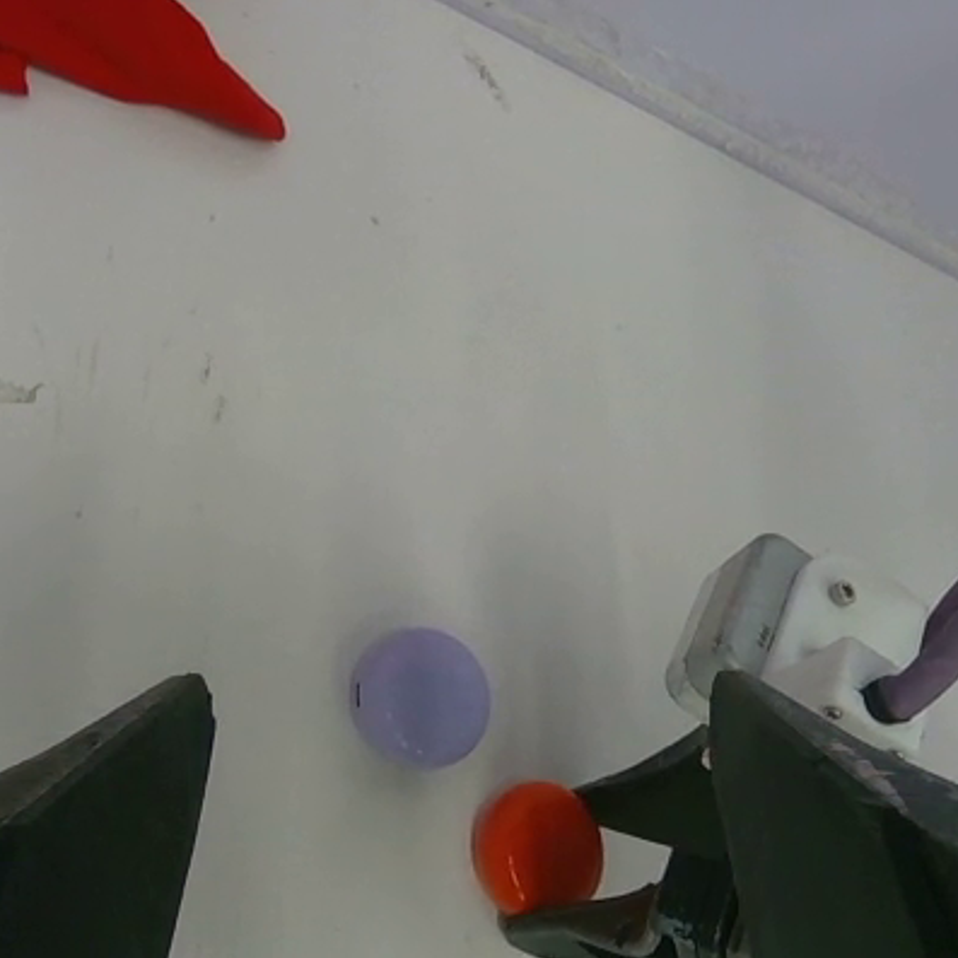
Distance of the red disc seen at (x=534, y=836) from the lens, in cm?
Roughly 32.2 cm.
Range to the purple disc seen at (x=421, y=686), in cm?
About 32.0 cm.
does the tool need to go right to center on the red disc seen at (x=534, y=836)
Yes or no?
yes
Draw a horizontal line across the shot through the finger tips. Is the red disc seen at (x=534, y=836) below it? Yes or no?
Yes.
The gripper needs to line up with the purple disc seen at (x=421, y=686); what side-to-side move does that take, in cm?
For the purple disc seen at (x=421, y=686): 1.4 cm left.
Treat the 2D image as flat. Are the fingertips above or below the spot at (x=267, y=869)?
The fingertips appear above the spot at (x=267, y=869) in the 2D image.
